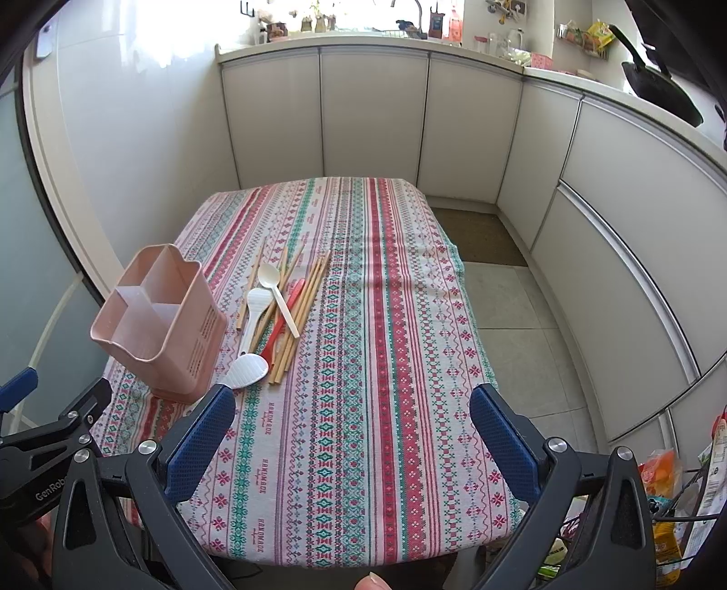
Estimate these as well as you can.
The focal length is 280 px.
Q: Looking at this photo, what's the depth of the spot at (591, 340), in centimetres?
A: About 56.7 cm
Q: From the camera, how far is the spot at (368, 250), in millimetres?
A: About 498 mm
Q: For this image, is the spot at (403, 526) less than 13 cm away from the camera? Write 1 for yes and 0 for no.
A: 0
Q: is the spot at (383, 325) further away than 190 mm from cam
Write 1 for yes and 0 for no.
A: 1
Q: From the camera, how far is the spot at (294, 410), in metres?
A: About 0.306 m
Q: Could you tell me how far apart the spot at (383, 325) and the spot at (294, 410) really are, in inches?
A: About 6.6 in
